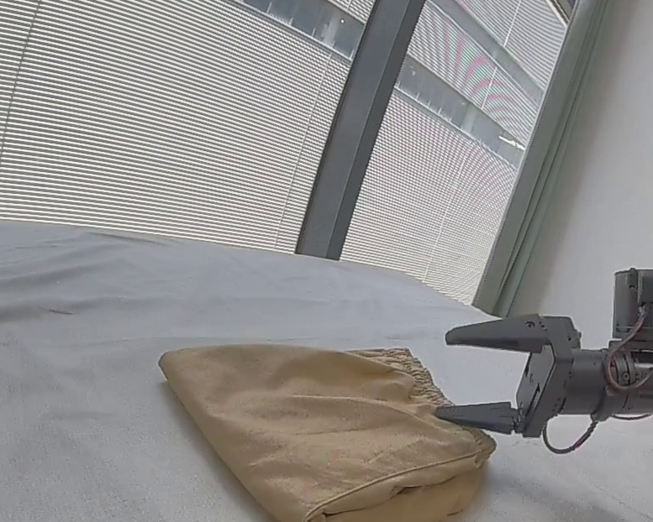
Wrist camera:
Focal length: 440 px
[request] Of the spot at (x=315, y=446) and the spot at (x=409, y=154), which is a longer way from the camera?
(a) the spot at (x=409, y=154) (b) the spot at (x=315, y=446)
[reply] a
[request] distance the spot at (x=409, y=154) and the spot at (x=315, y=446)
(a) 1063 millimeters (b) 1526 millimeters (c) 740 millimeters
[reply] b
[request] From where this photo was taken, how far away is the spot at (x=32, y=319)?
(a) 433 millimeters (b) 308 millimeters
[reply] a
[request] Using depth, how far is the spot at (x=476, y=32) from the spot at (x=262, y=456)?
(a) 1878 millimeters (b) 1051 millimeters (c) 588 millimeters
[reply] a
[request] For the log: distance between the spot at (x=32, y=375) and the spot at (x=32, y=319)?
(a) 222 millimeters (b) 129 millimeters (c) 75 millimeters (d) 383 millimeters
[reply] b
